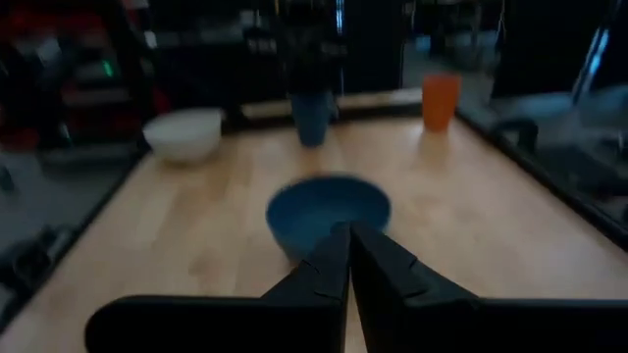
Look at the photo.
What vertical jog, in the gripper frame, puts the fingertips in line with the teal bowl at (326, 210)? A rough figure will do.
For the arm to point straight at the teal bowl at (326, 210), its up/down shift in the end effector's frame is 0.14 metres down.

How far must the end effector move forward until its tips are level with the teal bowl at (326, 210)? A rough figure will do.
The fingertips would come level with the teal bowl at (326, 210) after a forward move of 0.30 metres.

